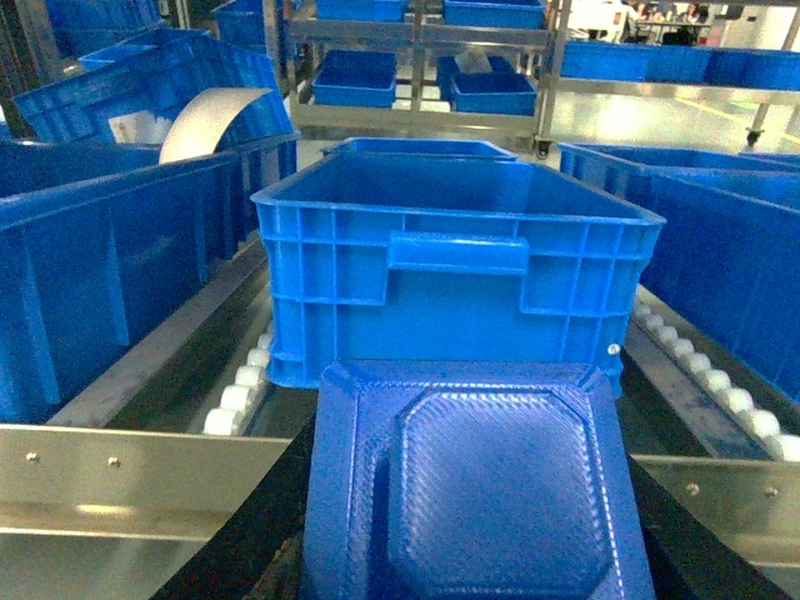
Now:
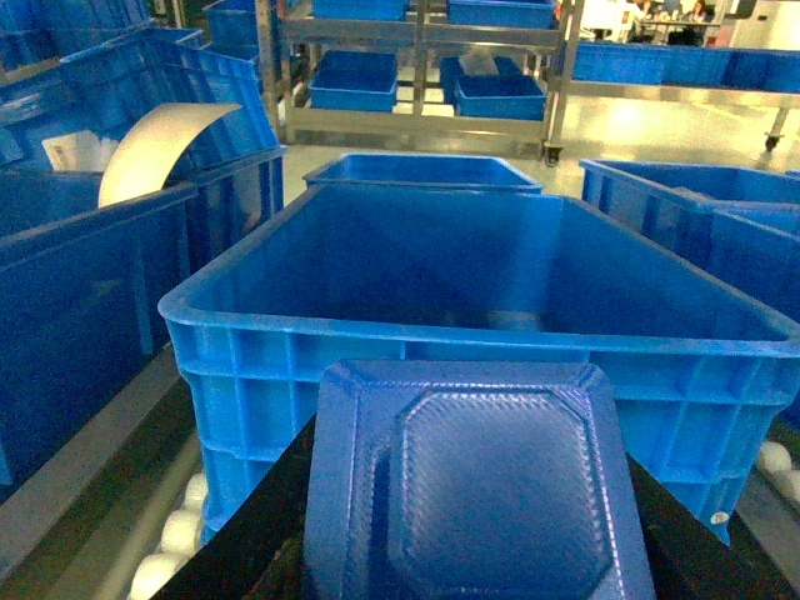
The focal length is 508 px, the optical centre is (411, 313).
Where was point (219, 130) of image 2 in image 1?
[249, 112]
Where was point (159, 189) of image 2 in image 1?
[211, 152]
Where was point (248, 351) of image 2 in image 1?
[306, 226]
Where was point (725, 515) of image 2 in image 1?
[617, 347]
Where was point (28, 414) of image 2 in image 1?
[136, 300]
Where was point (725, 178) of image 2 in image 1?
[684, 158]
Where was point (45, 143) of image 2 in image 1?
[111, 121]
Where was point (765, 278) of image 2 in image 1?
[684, 219]
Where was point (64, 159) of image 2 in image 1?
[125, 134]
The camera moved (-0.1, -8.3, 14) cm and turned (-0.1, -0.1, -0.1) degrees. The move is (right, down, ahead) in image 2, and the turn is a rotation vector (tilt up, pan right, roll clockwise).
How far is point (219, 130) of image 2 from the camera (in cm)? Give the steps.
Match in image 1: (249, 112)
Lens distortion: small
With the camera's turn undone = (249, 112) rotated by (0.1, 0.1, 0.1) degrees = (250, 111)
Shift in x = 250 − 219 = 31 px
Pixels from centre = 250 − 411 = -161 px
Depth = (focal length × move right − pixels from centre × move ahead) / shift = (508 × (-0.1) − (-161) × 14) / 31 = (-50.8 − (-2254)) / 31 = 2203.2 / 31 = 71.1 cm
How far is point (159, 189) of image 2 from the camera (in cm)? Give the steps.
Match in image 1: (211, 152)
Lens distortion: small
With the camera's turn undone = (211, 152) rotated by (0.1, 0.1, 0.1) degrees = (212, 151)
Shift in x = 212 − 159 = 53 px
Pixels from centre = 212 − 411 = -199 px
Depth = (focal length × move right − pixels from centre × move ahead) / shift = (508 × (-0.1) − (-199) × 14) / 53 = (-50.8 − (-2786)) / 53 = 2735.2 / 53 = 51.6 cm
